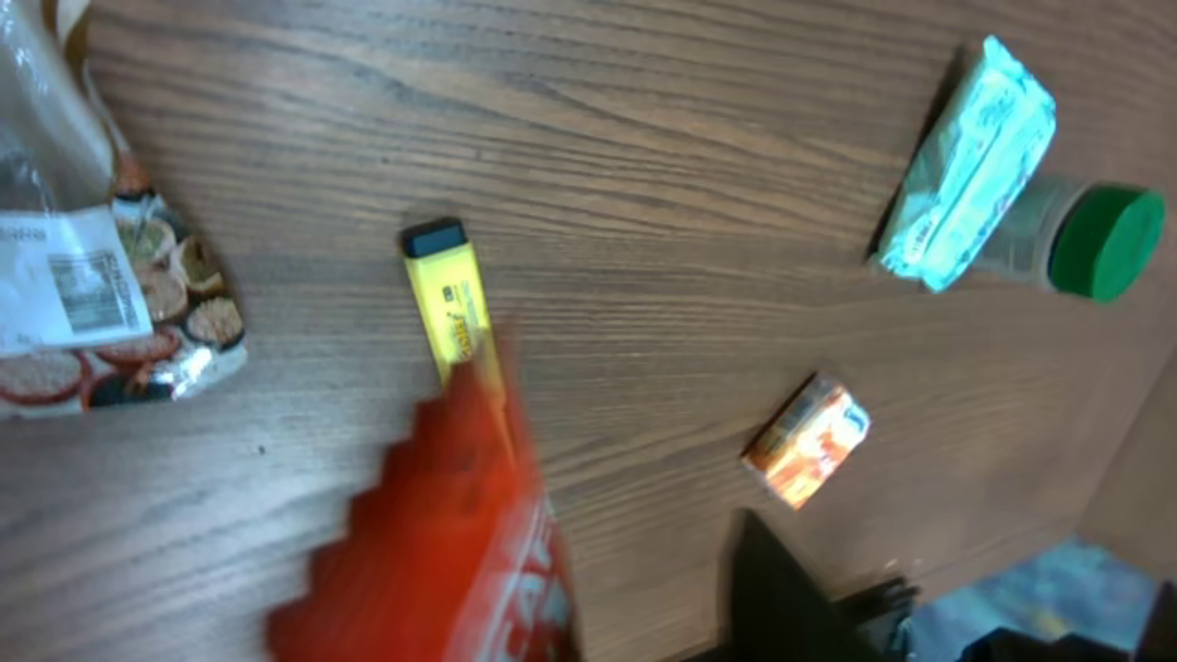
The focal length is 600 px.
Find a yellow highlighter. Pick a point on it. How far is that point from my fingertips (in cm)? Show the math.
Where the fingertips would meet: at (584, 543), depth: about 9.5 cm
Yellow highlighter: at (434, 245), depth: about 21.8 cm
Forward = object depth - fingertip depth = 21.8 - 9.5 = 12.3 cm
Right of the fingertips: about -5.6 cm
Down from the fingertips: about -6.5 cm
Distance = sqrt(forward^2 + right^2 + down^2) = sqrt(12.3^2 + (-5.6)^2 + (-6.5)^2) = 15.0 cm
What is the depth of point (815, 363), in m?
0.377
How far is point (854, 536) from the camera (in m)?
0.494
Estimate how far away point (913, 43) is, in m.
0.312
